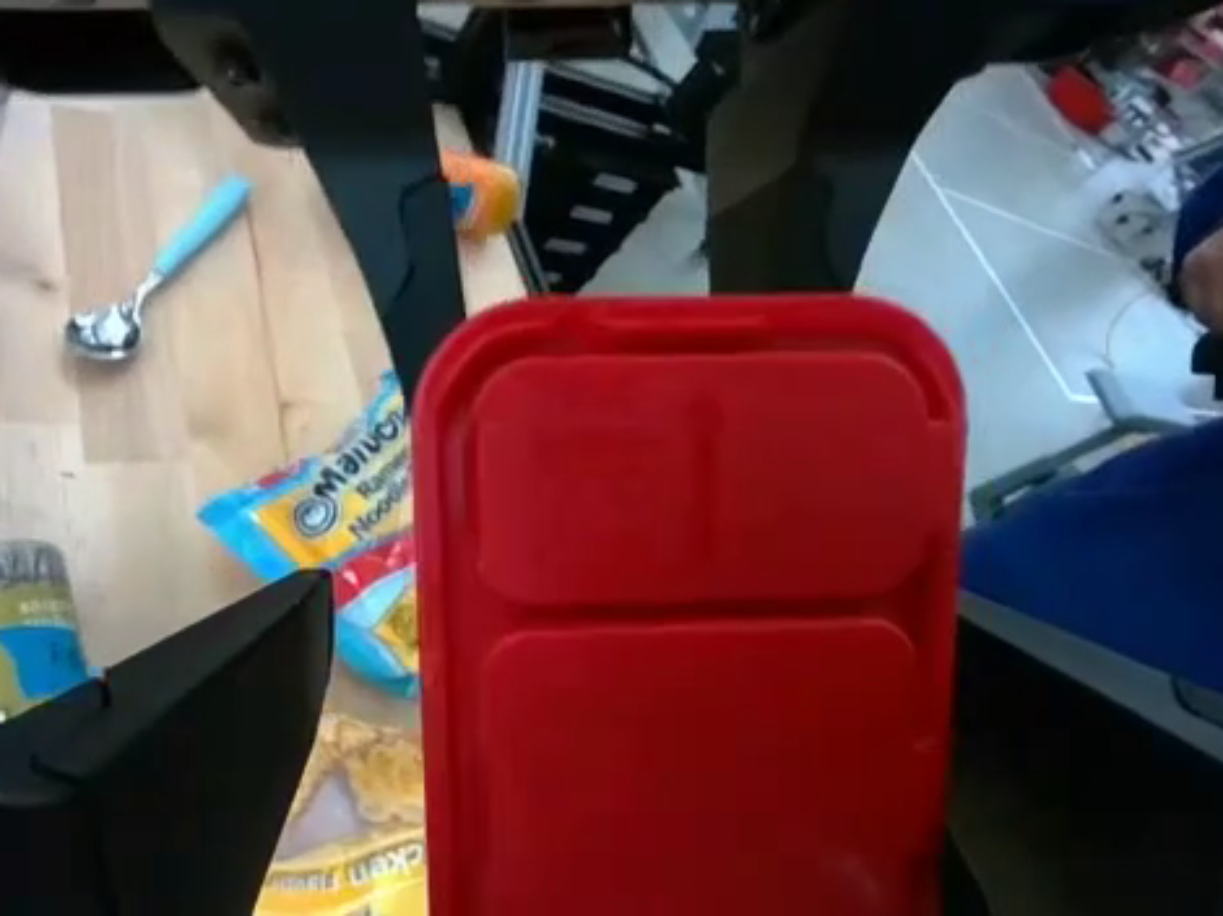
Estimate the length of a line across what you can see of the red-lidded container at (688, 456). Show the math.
Real size ≈ 4.6 cm
Edge pixels: (420, 606), (953, 606)
Size in pixels = 953 - 420 = 533 px
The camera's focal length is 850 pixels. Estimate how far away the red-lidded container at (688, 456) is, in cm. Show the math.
Depth = focal length · real size / size in pixels = 850 · 4.6 / 533 = 7.3 cm
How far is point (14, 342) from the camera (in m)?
0.362
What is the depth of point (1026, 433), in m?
2.846
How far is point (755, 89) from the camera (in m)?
0.124
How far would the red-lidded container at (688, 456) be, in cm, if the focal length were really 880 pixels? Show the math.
Depth = focal length · real size / size in pixels = 880 · 4.6 / 533 = 7.6 cm
